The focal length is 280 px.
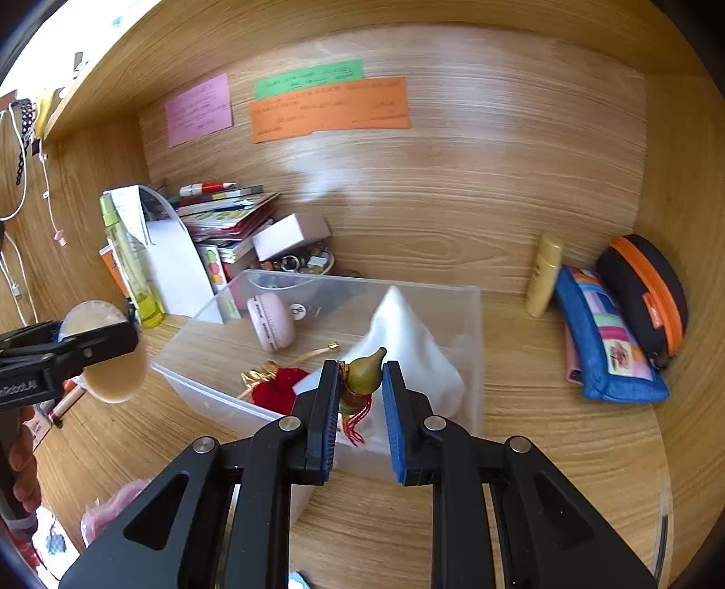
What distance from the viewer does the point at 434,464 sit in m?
0.063

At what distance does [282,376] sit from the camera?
0.237 metres

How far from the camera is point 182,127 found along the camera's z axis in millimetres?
314

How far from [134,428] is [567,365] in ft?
1.526

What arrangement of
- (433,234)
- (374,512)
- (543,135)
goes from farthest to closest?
(433,234)
(543,135)
(374,512)

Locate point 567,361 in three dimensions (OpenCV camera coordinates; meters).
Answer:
(0.221, 0.064, 0.228)

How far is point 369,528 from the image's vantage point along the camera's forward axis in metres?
0.144

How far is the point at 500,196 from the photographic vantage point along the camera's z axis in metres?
0.279

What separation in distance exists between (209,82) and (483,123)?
1.214 feet

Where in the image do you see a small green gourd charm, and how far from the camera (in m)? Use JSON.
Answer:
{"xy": [364, 374], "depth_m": 0.116}

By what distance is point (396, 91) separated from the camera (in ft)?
0.790

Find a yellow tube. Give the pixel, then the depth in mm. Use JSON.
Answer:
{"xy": [546, 273], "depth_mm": 262}

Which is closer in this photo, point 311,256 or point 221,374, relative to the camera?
point 221,374

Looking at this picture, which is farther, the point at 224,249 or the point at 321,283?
the point at 224,249

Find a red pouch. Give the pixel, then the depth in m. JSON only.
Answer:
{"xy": [278, 389], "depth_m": 0.224}

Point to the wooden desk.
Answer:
(577,449)

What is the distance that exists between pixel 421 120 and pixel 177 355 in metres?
0.346

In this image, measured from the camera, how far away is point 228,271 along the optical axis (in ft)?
1.024

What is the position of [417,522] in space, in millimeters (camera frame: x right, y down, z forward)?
(41, 152, 145)

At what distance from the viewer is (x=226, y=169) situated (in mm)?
348

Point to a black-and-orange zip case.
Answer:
[644,290]

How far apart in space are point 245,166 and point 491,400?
41.4 cm

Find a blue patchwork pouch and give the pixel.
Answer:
(606, 335)
